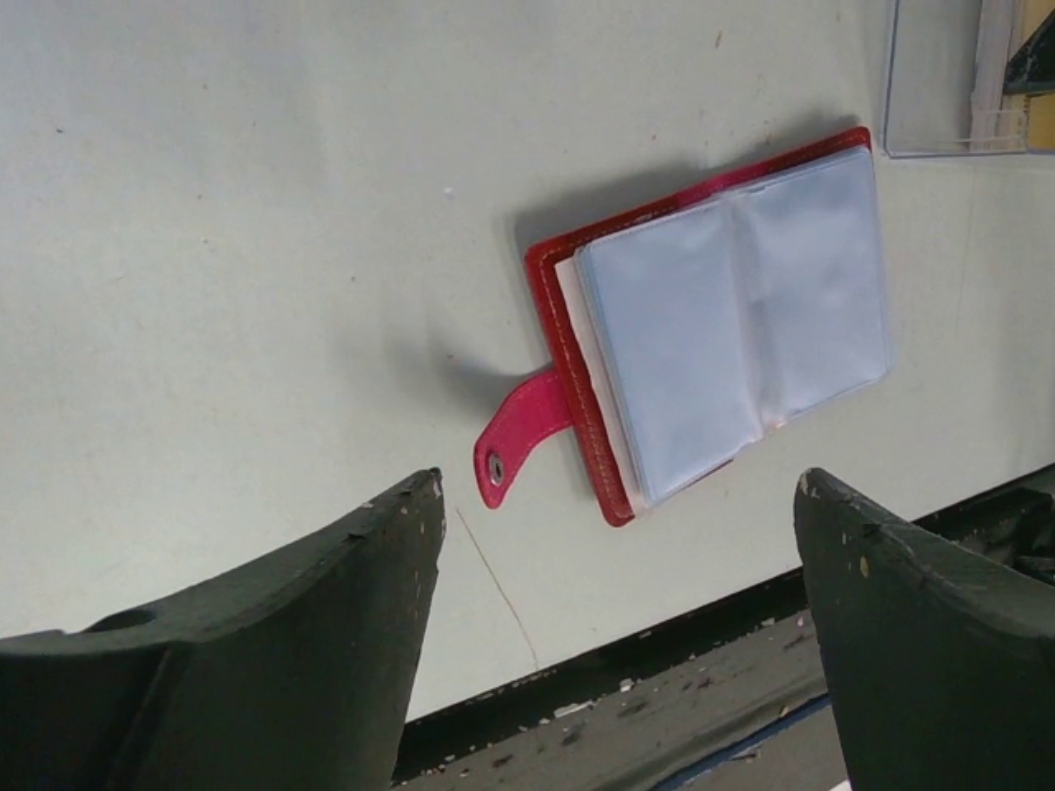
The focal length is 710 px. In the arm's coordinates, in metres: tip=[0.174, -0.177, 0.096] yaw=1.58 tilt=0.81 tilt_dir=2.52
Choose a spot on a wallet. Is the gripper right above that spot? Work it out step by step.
Wallet: pixel (709, 297)
Spot straight below the gripper: (470, 398)
Error right in the image ≈ 0.084 m
Error up in the image ≈ 0.028 m
Image right, in the arm's axes = (cos(yaw), sin(yaw)) = (cos(1.58), sin(1.58)) = (-0.009, 1.000)
Image up, in the arm's axes = (-sin(yaw), cos(yaw)) = (-1.000, -0.009)
Move = error right * image right + error up * image up = 0.084 * (-0.009, 1.000) + 0.028 * (-1.000, -0.009) = (-0.029, 0.084) m
New position = tip + move = (0.174, -0.177) + (-0.029, 0.084) = (0.145, -0.093) m
Length of the move = sqrt((-0.029)^2 + 0.084^2) = 0.089 m
Lined up (within 0.02 m)? 0.089 >= 0.02, so no
